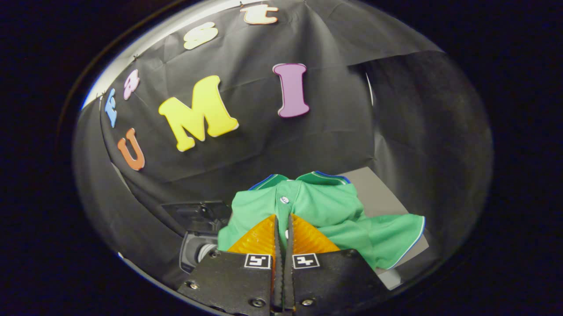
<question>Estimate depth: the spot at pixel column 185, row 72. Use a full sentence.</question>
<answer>Along the camera's viewing axis, the spot at pixel column 185, row 72 is 39.8 cm out.</answer>
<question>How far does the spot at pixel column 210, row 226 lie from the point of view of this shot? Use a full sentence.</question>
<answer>The spot at pixel column 210, row 226 appears at a camera distance of 44.9 cm.</answer>
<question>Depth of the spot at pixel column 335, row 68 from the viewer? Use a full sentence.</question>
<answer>From the lens, the spot at pixel column 335, row 68 is about 46.9 cm away.</answer>
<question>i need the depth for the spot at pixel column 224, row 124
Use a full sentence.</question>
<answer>The spot at pixel column 224, row 124 has a depth from the camera of 57.2 cm.</answer>
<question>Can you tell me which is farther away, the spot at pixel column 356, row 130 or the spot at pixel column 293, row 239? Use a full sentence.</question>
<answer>Looking at the spot at pixel column 356, row 130 and the spot at pixel column 293, row 239, the one further back is the spot at pixel column 356, row 130.</answer>
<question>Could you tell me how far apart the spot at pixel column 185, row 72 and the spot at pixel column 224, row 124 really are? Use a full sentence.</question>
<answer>Measured point to point, the spot at pixel column 185, row 72 and the spot at pixel column 224, row 124 are 39.1 cm apart.</answer>
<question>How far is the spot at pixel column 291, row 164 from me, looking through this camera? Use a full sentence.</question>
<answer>The distance between the camera and the spot at pixel column 291, row 164 comes out to 70.8 cm.</answer>
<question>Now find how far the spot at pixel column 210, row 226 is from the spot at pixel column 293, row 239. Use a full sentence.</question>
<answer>The distance separating the spot at pixel column 293, row 239 and the spot at pixel column 210, row 226 is roughly 52.4 cm.</answer>
